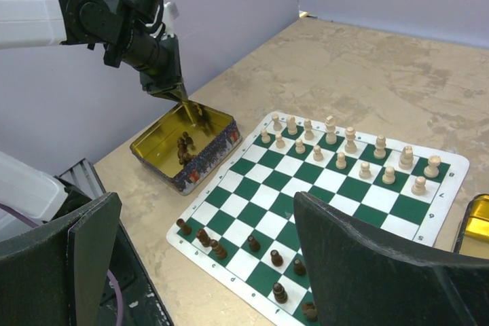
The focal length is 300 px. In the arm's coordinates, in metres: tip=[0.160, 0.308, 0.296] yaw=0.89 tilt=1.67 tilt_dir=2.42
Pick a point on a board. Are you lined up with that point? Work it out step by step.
Board: at (242, 206)
Going straight down, the gripper lands: below the image
Gap right in the image ~ -0.042 m
Gap up in the image ~ 0.203 m
Image right, in the arm's axes = (cos(yaw), sin(yaw)) = (cos(0.89), sin(0.89)) = (0.629, 0.777)
Image up, in the arm's axes = (-sin(yaw), cos(yaw)) = (-0.777, 0.629)
Move = gap right * image right + gap up * image up = -0.042 * (0.629, 0.777) + 0.203 * (-0.777, 0.629) = (-0.184, 0.095) m
Target = tip + move = (0.160, 0.308) + (-0.184, 0.095) = (-0.024, 0.403) m
Length of the move = sqrt((-0.184)**2 + 0.095**2) = 0.207 m
Lined up (within 0.02 m)? 0.207 >= 0.02, so no
